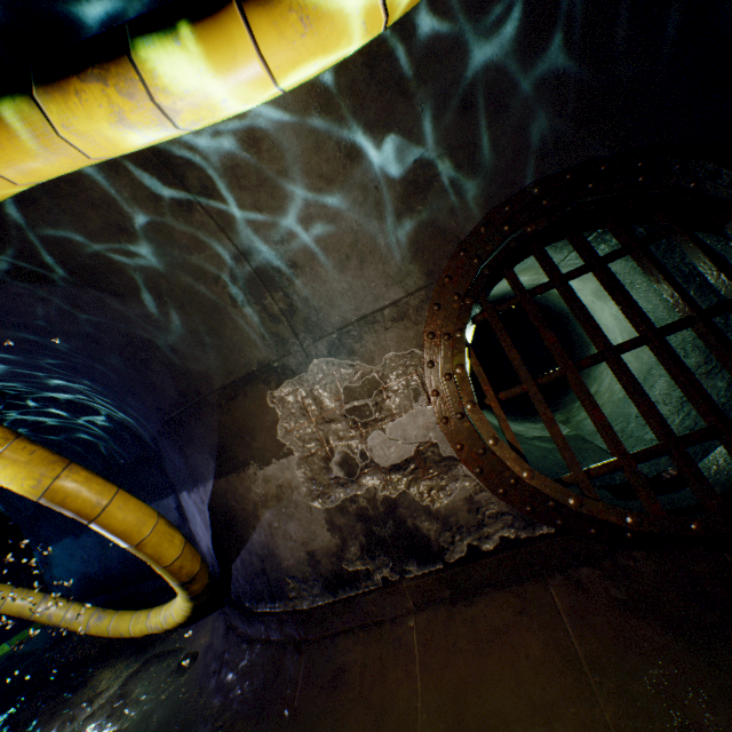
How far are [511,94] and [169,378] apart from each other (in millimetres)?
4155

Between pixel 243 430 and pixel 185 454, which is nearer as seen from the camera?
pixel 243 430

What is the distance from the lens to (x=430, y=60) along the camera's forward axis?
253cm

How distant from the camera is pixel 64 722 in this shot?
4625mm

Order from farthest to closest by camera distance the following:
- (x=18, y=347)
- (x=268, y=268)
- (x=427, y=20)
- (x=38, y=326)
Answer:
(x=18, y=347) > (x=38, y=326) > (x=268, y=268) > (x=427, y=20)

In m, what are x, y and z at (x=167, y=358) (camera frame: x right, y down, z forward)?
(-2.12, -0.08, 3.92)

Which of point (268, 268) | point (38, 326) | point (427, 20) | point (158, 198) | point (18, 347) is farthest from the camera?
point (18, 347)

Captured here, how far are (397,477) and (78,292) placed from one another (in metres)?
3.48

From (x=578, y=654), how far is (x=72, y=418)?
8483mm

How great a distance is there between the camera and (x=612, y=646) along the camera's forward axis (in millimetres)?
2576

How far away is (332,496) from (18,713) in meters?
6.06

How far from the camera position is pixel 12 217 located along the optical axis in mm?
2695

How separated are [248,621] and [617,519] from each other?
161 inches

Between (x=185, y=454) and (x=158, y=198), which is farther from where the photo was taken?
(x=185, y=454)

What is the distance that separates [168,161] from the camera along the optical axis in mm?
2668

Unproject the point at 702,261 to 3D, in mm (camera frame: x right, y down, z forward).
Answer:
(2468, -767, 2682)

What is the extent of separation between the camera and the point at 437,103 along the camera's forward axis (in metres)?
2.72

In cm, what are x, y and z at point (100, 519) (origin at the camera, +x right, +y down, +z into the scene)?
(-262, 152, 361)

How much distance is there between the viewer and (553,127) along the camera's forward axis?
9.45 feet

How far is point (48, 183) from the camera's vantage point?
2568 millimetres

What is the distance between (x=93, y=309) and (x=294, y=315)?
1957 mm

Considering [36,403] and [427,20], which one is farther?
[36,403]

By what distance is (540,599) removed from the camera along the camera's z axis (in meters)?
3.04
